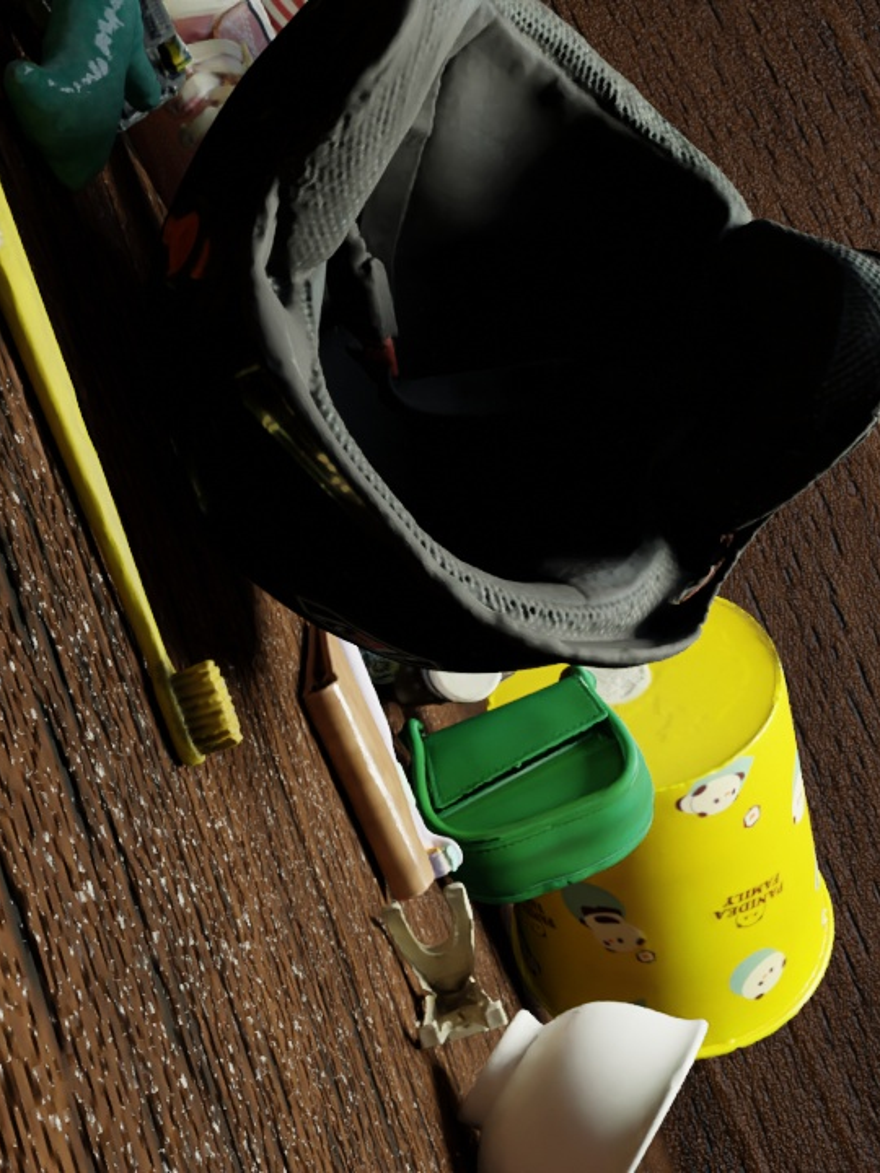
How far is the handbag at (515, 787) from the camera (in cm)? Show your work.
Edges: (429, 826), (643, 754)
Actual size ~ 12.8 cm
Size in the image = sqrt((643 - 429)**2 + (826 - 754)**2) = 226 px
Focal length ~ 1500 px
Distance = focal length * actual size / size in the image = 1500 * 12.8 / 226 = 85.0 cm
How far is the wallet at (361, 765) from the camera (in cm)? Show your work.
Edges: (310, 629), (417, 897)
Actual size ~ 12.8 cm
Size in the image = sqrt((417 - 310)**2 + (897 - 629)**2) = 289 px
Distance = focal length * actual size / size in the image = 1500 * 12.8 / 289 = 66.4 cm
